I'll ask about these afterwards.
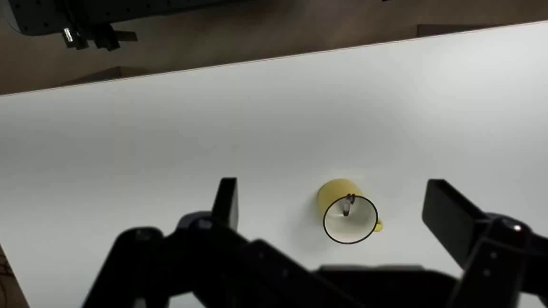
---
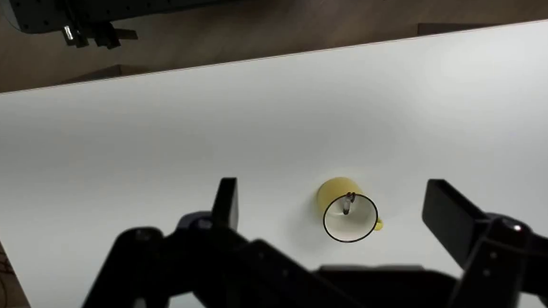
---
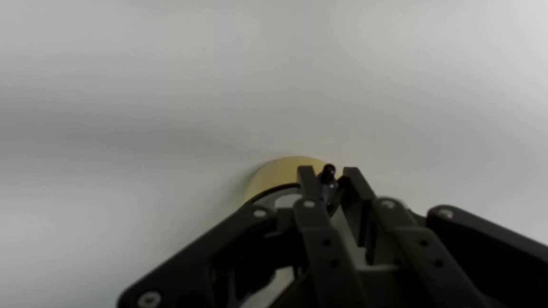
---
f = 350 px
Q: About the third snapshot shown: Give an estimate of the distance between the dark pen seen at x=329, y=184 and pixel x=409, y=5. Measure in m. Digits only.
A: 0.138
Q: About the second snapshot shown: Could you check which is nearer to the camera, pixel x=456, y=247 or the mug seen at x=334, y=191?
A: pixel x=456, y=247
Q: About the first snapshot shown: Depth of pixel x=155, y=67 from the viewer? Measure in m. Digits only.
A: 1.302
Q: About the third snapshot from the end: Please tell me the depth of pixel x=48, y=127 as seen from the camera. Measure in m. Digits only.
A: 0.579
